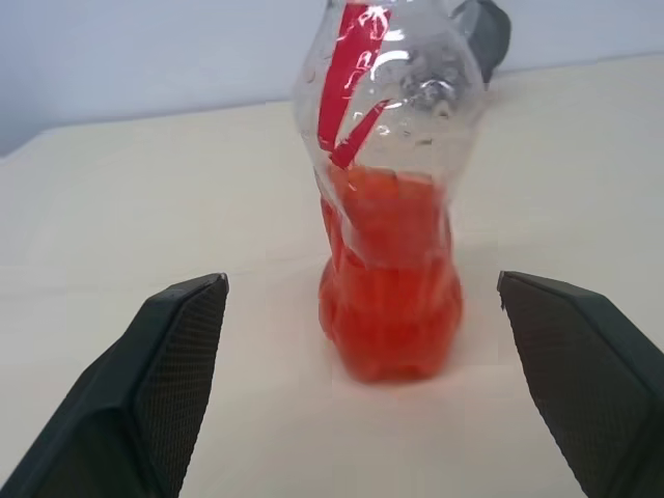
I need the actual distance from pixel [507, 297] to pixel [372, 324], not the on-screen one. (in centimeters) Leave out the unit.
6.9

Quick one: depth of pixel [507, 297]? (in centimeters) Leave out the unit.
9.8

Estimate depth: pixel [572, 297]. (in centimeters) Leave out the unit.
7.6

